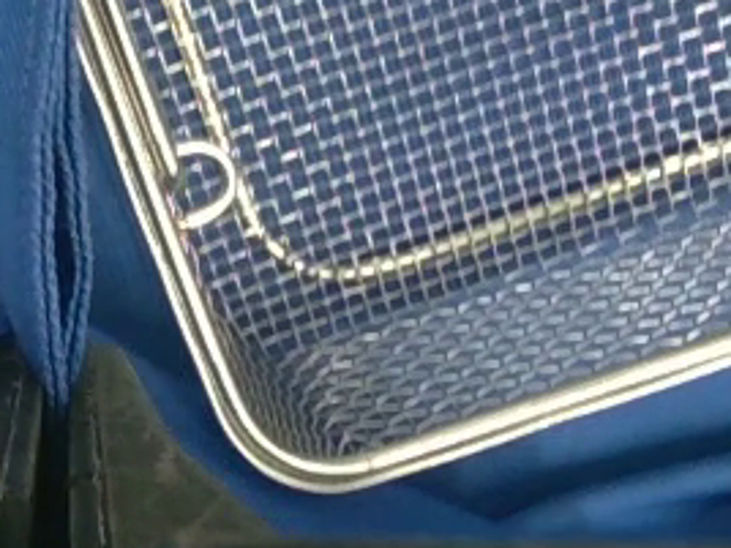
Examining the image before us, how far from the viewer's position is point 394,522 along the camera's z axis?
31.9 cm

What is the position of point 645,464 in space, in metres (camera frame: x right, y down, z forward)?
(0.072, 0.051, 0.348)

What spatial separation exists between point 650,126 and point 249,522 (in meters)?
0.25

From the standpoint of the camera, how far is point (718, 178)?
328mm

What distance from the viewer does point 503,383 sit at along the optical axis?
0.28 metres

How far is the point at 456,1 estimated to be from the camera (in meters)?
0.30

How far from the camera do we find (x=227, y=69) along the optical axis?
29.0cm

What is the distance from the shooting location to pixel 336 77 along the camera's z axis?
0.30m

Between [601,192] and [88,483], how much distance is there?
245 mm

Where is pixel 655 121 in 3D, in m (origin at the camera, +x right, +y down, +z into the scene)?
(0.069, -0.039, 0.319)

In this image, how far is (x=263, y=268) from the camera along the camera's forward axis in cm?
30.7

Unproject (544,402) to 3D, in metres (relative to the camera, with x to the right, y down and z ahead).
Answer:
(0.034, 0.026, 0.259)

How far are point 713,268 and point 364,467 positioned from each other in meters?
0.10

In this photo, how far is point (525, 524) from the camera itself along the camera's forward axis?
1.126ft

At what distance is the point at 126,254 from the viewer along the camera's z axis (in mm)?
284

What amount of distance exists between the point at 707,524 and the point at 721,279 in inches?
3.54
